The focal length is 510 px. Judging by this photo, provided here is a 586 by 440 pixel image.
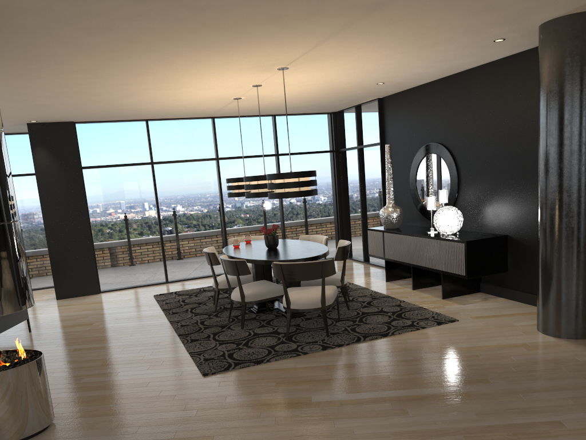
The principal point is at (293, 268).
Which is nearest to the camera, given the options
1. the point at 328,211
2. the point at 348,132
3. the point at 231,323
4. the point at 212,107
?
the point at 231,323

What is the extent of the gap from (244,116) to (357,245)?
3067mm

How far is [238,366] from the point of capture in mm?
4485

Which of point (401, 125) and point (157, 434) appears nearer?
point (157, 434)

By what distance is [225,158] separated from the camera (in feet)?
28.7

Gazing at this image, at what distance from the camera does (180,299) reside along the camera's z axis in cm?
732

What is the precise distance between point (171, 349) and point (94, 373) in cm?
80

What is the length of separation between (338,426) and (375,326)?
2.11 meters

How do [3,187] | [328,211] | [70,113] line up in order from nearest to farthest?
[3,187], [70,113], [328,211]

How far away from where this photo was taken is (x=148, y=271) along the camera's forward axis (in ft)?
28.2

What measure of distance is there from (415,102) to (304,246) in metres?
2.76

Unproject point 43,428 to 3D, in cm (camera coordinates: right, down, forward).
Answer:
(-175, 112, 355)

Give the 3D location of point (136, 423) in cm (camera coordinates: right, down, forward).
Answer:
(-111, 110, 360)

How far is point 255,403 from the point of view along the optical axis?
12.3 feet

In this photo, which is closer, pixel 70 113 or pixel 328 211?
pixel 70 113

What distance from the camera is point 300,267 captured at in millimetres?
4940

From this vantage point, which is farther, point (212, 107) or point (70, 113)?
point (212, 107)

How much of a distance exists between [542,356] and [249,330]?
2.88m

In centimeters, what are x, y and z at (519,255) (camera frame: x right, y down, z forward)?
(258, -15, 576)

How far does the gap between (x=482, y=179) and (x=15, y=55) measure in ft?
16.5

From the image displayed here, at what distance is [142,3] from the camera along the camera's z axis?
10.1ft

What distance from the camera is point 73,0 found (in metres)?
2.94

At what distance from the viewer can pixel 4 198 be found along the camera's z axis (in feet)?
10.8
